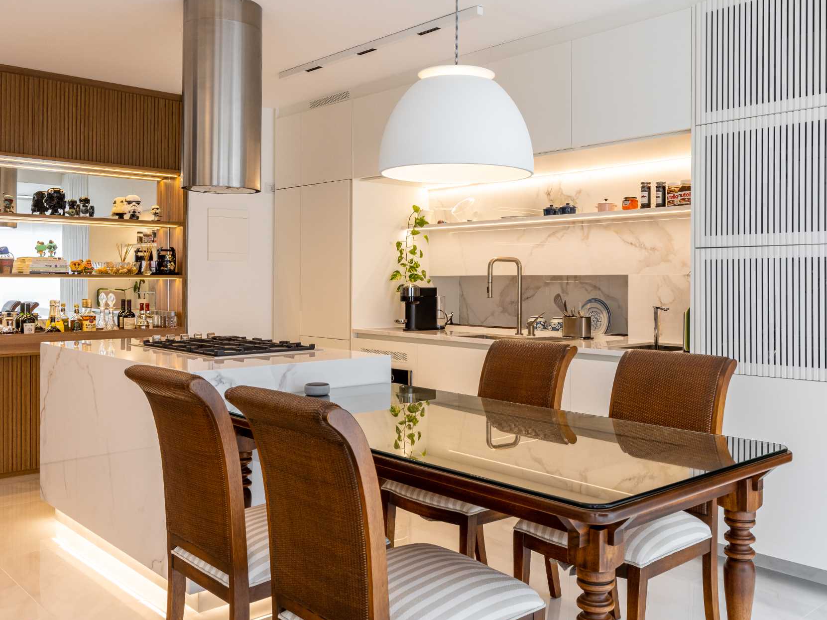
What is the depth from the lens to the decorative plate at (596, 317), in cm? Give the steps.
Opposite edges: (588, 299), (605, 333)
True span parallel to the image plane ~ 22.3 cm
Span in the image = sqrt((605 - 588)**2 + (333 - 299)**2) = 38 px
Focal length ~ 810 px
Depth = focal length * true span / span in the image = 810 * 22.3 / 38 = 475.3 cm
